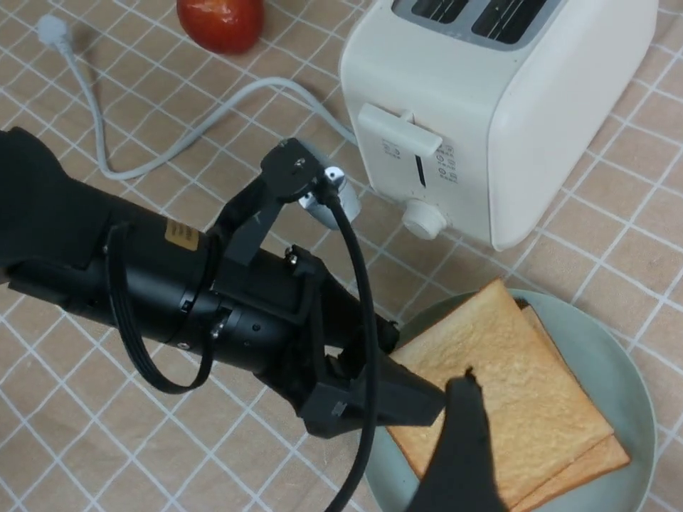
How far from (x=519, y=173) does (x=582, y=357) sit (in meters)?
0.139

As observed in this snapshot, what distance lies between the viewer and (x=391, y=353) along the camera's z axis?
0.438 meters

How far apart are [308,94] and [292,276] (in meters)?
0.321

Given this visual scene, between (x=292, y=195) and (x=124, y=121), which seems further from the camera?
(x=124, y=121)

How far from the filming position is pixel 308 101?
60.7cm

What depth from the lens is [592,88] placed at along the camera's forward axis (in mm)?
426

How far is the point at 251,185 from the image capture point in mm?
339

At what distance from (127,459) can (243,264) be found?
10.05 inches

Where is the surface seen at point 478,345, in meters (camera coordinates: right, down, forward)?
(0.091, 0.060, 0.424)

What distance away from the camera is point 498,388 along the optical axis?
0.408 meters

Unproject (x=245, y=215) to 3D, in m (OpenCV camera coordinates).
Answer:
(-0.047, -0.020, 0.324)

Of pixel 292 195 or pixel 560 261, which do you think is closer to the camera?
pixel 292 195

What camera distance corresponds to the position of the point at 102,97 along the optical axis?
692 millimetres

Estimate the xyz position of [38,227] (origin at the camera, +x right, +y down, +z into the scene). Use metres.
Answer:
(-0.122, -0.012, 0.270)

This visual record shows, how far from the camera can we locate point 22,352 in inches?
22.18

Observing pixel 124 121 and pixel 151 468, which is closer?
pixel 151 468

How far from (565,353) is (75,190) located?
0.324 meters

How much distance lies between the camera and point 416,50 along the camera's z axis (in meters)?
0.371

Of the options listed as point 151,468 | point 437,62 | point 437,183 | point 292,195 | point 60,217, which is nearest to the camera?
point 60,217

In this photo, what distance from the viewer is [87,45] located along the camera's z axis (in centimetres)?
73.9

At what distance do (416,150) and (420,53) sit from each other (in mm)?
54

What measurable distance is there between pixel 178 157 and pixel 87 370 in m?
0.213

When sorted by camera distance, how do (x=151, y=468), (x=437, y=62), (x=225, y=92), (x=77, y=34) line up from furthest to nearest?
(x=77, y=34), (x=225, y=92), (x=151, y=468), (x=437, y=62)
